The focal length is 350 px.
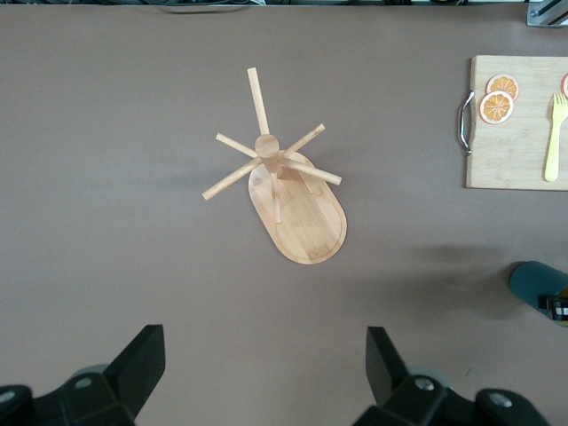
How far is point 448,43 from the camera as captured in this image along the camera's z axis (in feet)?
2.055

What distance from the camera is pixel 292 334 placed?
0.647 metres

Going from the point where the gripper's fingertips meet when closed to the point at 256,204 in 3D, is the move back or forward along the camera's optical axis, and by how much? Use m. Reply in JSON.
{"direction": "forward", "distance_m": 0.463}

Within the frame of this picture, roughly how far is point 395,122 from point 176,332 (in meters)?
0.567

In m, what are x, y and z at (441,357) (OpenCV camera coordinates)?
(0.295, 0.267, 0.650)

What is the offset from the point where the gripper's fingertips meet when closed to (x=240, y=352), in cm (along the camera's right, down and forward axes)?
(-7.6, 19.5, 48.4)

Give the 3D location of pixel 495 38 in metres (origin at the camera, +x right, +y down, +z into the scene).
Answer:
(0.384, -0.327, 0.626)

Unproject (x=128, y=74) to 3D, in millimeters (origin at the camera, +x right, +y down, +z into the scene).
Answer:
(-290, -260, 625)

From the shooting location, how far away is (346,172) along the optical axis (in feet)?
2.084

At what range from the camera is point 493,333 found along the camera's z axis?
649 mm

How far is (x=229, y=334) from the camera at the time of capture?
0.647 meters

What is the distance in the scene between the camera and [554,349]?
2.137ft

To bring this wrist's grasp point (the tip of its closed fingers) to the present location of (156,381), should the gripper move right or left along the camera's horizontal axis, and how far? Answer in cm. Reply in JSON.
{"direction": "left", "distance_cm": 4.3}

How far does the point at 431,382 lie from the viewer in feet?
0.349

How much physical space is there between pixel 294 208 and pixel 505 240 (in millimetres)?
403

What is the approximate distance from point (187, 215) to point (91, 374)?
0.542m

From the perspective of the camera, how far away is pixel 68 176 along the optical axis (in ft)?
2.072

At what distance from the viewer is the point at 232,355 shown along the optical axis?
0.649m

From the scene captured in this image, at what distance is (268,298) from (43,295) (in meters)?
0.423

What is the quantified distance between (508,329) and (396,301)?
223 mm

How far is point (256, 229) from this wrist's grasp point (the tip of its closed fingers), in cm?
47.8

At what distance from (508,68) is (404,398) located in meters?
0.706
